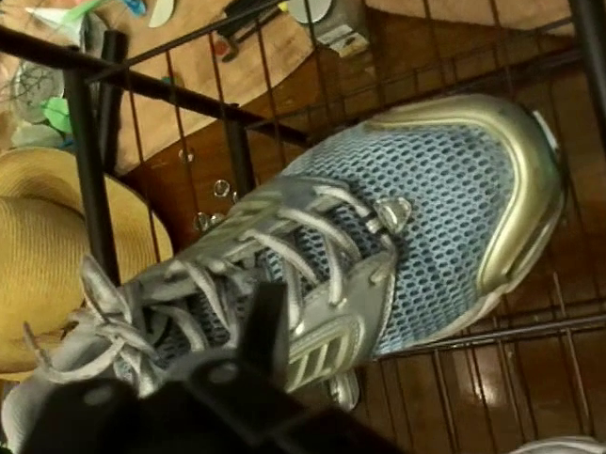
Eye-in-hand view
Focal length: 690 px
The spot at pixel x=327, y=398 and the spot at pixel x=396, y=223: which one is nearer to the camera? The spot at pixel x=396, y=223.
Give a pixel on the straw hat, and its distance along the optical axis in metres. x=15, y=269, 0.723 m
Check if the spot at pixel x=419, y=73 is closer to camera than the spot at pixel x=80, y=88. Nope.
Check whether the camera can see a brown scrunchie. Nope.
